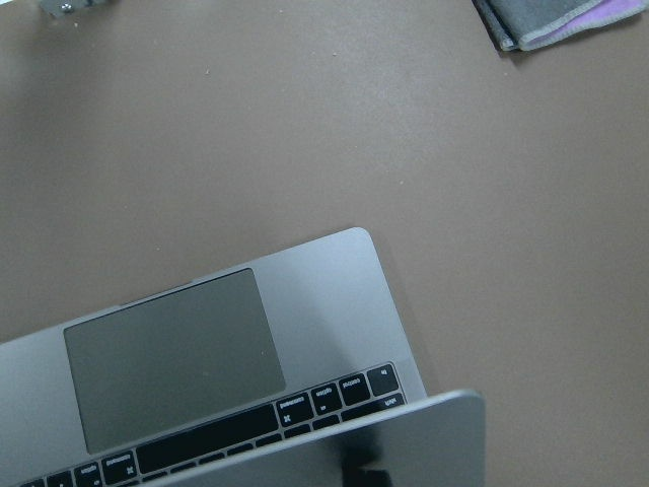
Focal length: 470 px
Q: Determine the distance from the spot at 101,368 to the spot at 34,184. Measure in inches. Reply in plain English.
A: The distance from the spot at 101,368 to the spot at 34,184 is 6.0 inches.
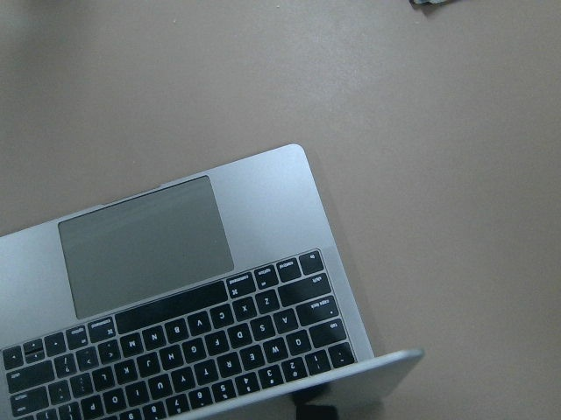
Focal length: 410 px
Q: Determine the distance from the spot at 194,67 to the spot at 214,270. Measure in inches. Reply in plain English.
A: The distance from the spot at 194,67 to the spot at 214,270 is 7.4 inches.
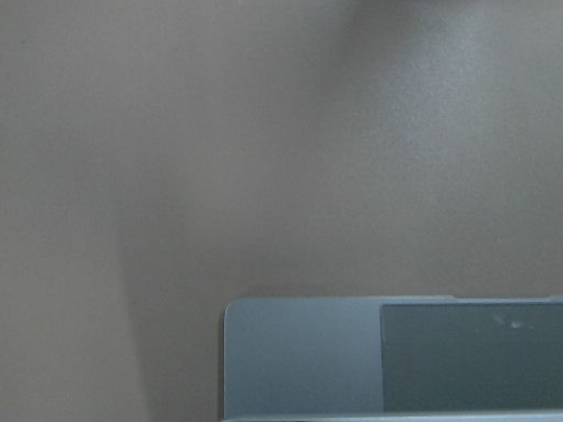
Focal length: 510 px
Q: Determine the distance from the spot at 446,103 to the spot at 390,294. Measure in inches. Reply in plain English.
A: The distance from the spot at 446,103 to the spot at 390,294 is 4.7 inches.
